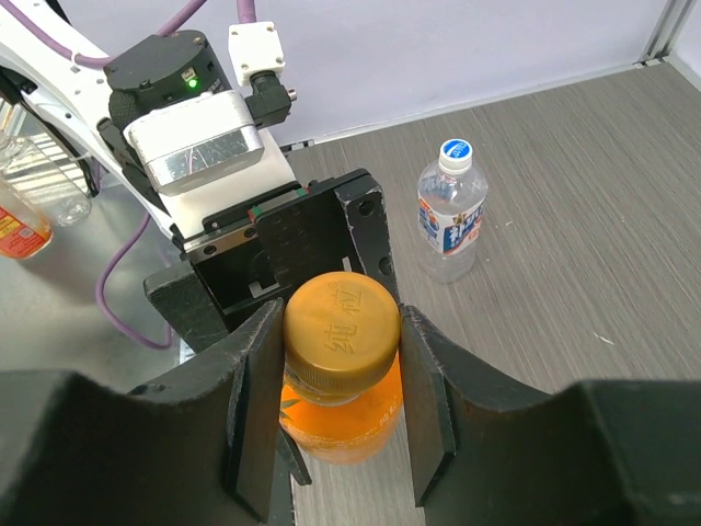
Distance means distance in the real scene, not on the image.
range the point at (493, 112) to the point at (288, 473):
60.9 cm
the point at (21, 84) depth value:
39.9 cm
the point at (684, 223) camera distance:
54.3 cm
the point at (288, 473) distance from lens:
45.1 cm
